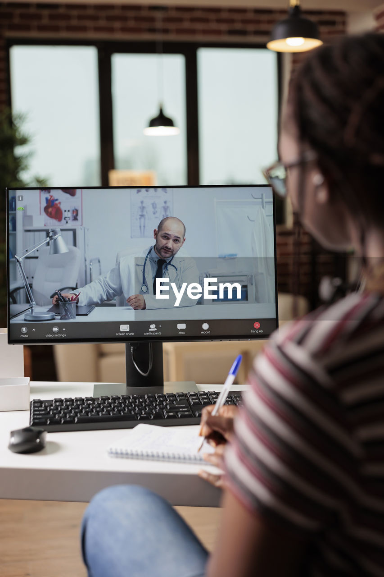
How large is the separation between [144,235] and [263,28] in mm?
4261

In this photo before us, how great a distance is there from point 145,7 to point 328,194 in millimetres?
4775

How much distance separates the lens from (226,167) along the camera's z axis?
16.6 feet

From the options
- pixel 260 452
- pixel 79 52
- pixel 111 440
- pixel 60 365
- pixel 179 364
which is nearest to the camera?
pixel 260 452

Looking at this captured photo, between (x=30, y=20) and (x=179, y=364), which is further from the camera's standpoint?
(x=30, y=20)

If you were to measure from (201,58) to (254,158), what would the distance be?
958 millimetres

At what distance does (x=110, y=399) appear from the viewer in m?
1.16

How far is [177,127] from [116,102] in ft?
2.35

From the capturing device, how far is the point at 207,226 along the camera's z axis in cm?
133

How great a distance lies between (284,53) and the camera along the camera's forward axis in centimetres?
511

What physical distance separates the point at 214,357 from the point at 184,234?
2385 mm

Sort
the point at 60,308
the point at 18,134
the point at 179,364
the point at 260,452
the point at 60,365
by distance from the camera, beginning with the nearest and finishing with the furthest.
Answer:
the point at 260,452 < the point at 60,308 < the point at 179,364 < the point at 60,365 < the point at 18,134

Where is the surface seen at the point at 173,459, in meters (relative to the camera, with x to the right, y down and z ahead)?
(-0.03, 0.26, 0.90)

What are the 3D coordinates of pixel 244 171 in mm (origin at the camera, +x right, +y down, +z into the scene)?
(457, -1027, 5090)

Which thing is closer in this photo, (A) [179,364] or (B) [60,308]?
(B) [60,308]

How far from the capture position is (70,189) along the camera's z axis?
4.35 ft

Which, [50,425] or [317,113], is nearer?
[317,113]

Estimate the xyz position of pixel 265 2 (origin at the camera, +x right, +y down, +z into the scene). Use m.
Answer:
(0.53, -2.04, 4.15)

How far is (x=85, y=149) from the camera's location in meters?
4.85

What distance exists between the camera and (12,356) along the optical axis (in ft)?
4.46

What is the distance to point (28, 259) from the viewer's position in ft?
4.30

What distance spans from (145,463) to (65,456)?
0.13 metres

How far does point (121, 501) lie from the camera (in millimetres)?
778
